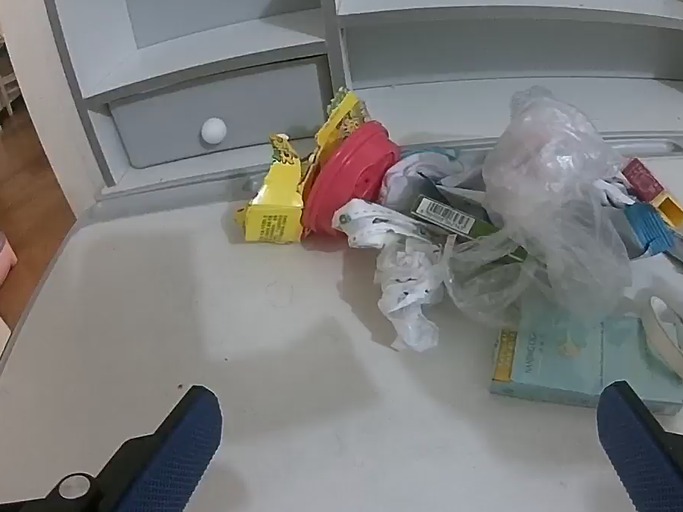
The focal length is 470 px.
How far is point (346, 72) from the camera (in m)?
0.40
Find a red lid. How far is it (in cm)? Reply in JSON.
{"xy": [354, 171], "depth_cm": 28.8}
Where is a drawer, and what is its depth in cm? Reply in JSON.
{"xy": [287, 96], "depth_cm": 39.9}
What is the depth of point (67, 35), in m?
0.31
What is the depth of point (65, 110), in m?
0.47
